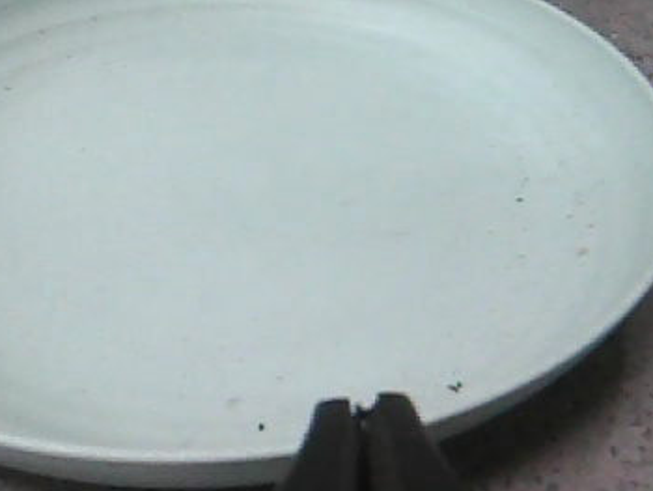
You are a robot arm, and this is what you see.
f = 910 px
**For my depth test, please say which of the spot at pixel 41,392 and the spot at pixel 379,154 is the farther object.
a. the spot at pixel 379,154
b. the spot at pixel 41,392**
a.

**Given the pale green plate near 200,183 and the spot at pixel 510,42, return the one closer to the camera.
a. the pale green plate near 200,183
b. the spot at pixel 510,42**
a.

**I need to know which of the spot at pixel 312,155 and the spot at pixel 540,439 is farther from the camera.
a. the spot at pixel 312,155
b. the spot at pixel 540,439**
a.

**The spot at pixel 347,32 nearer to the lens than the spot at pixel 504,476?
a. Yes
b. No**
b.

